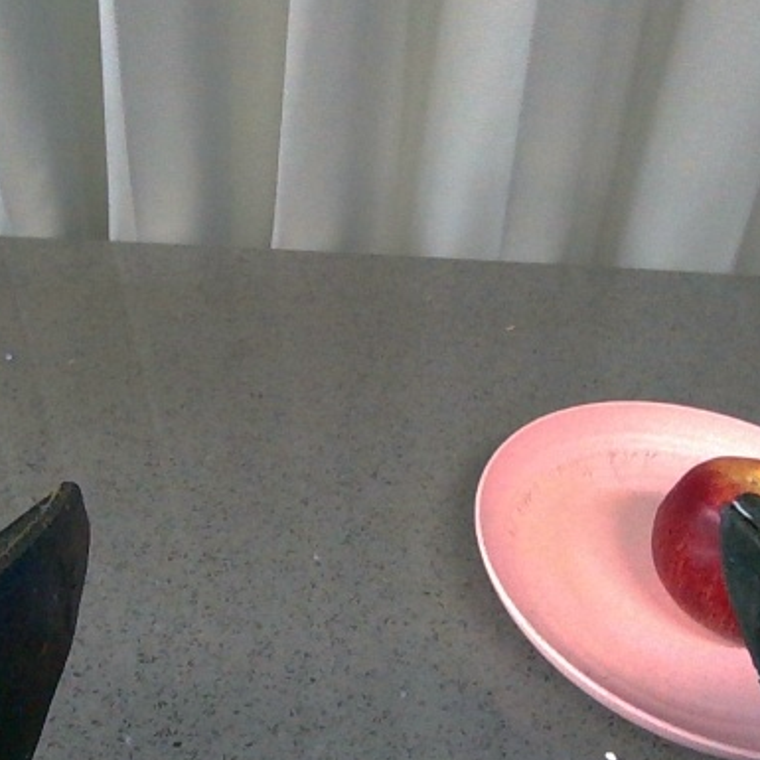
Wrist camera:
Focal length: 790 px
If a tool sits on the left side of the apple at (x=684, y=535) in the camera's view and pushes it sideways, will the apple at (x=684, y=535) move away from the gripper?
yes
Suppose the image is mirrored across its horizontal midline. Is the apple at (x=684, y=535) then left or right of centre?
right
